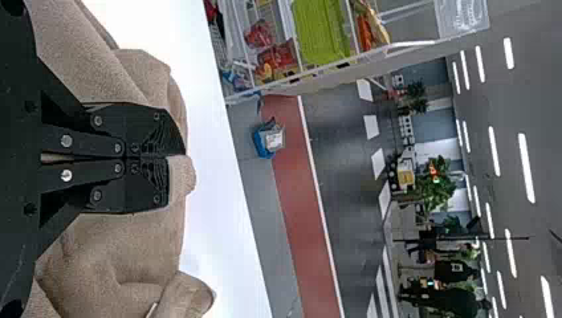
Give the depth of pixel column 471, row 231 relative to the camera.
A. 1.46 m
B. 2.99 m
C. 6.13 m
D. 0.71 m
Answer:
C
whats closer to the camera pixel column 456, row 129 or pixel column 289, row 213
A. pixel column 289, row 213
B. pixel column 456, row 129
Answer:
A
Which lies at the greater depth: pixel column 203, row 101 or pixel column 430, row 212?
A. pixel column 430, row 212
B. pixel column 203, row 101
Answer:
A
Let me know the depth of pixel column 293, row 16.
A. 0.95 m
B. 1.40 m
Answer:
B
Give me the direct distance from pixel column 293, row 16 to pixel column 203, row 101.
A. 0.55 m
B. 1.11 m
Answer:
B
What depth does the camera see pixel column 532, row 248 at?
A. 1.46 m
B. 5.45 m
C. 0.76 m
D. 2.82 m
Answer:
B
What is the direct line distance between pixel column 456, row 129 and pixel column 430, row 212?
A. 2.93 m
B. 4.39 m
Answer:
A
